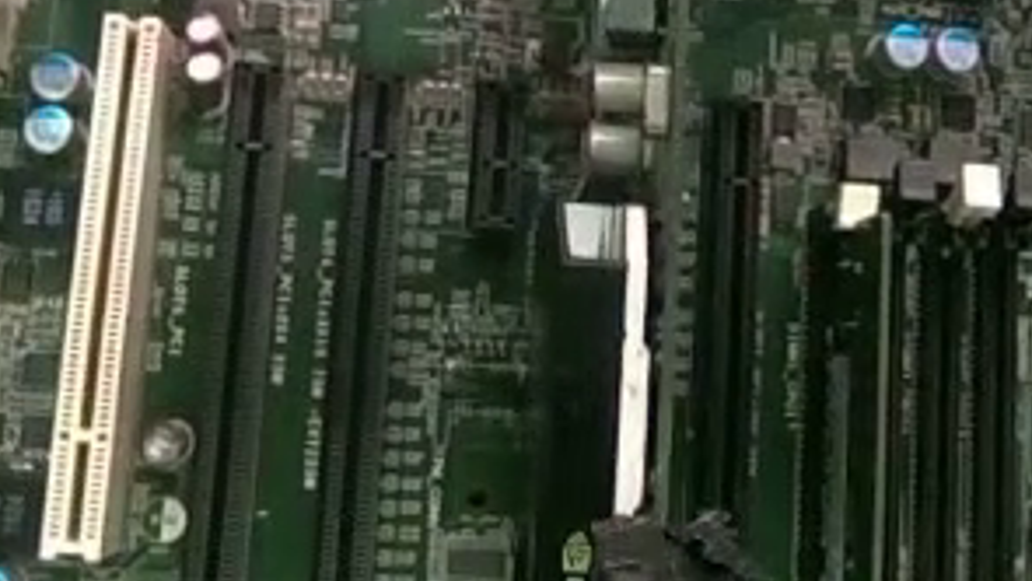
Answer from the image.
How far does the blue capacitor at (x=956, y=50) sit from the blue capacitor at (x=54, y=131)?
15.4 centimeters

